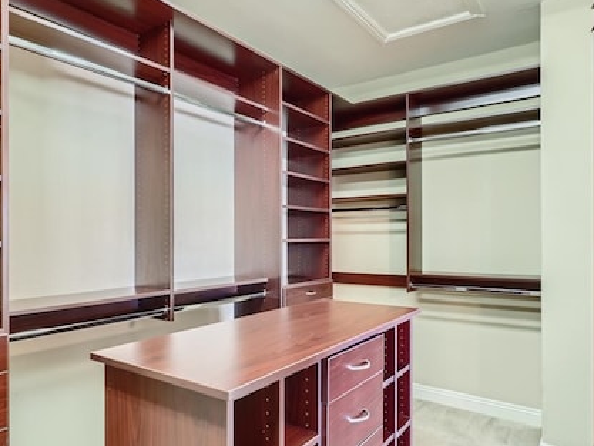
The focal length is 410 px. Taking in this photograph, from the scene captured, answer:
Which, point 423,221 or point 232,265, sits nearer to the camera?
point 232,265

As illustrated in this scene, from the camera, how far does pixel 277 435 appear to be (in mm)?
1088

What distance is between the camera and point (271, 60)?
2614 millimetres

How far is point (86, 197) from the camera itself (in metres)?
2.07

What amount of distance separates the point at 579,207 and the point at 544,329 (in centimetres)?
77

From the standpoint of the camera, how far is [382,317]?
1.69 meters

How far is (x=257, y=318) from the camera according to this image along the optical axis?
176 cm

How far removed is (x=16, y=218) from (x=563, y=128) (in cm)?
302

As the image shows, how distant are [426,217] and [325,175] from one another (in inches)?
37.1

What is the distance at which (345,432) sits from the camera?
1.32m

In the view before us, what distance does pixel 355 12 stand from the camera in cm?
253

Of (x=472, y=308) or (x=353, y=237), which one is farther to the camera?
(x=353, y=237)

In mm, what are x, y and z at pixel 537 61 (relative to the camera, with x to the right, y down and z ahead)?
(1786, -1194, 3078)

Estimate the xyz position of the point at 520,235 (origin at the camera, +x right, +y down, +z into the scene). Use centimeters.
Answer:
(167, 10, 308)

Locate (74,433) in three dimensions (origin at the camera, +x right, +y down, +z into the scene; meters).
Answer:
(-1.12, 1.06, 2.00)

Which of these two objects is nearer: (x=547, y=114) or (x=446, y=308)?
(x=547, y=114)

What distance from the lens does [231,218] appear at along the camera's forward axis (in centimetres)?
290

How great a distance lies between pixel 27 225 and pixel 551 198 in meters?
2.90

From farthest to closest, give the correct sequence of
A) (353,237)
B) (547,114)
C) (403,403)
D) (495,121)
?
(353,237) > (495,121) > (547,114) > (403,403)

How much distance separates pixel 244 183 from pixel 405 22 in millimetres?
1497

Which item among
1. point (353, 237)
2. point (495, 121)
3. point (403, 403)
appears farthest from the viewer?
point (353, 237)

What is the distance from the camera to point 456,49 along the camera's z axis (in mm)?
3115

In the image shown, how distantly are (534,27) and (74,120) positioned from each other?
299 cm
